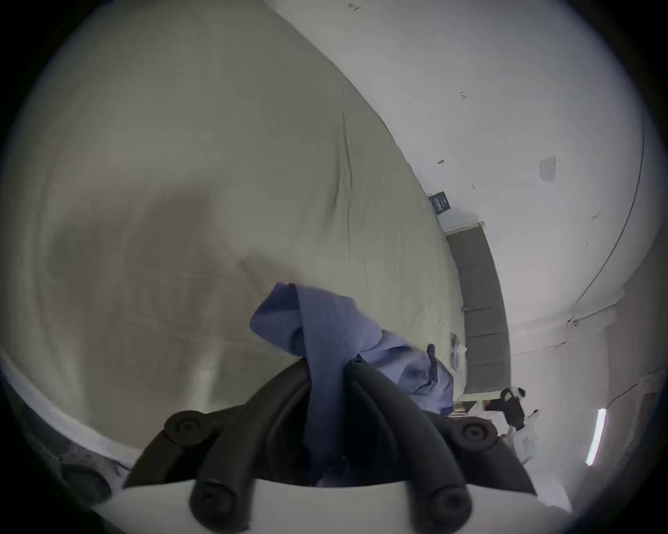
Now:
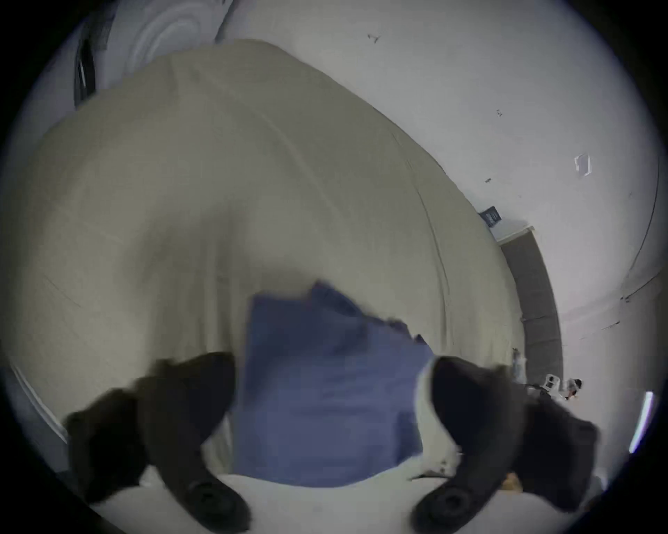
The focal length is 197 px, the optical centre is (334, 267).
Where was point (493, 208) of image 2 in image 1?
[442, 193]
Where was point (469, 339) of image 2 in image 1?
[379, 263]
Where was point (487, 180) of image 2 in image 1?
[440, 162]
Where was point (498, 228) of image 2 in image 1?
[445, 217]
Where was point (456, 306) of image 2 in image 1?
[360, 213]
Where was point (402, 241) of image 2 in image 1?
[291, 118]
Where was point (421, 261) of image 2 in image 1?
[312, 143]
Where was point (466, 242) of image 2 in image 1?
[395, 189]
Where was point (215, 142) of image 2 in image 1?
out of view
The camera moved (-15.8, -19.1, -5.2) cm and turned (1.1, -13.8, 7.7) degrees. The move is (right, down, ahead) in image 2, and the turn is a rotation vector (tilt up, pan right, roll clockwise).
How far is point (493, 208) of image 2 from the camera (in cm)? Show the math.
Match in image 1: (442, 193)
Lens distortion: too large to triangulate
Depth by eye ≈ 100.1 cm
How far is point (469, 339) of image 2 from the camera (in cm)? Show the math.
Match in image 1: (379, 263)
Lens distortion: too large to triangulate
Depth by eye ≈ 38.6 cm
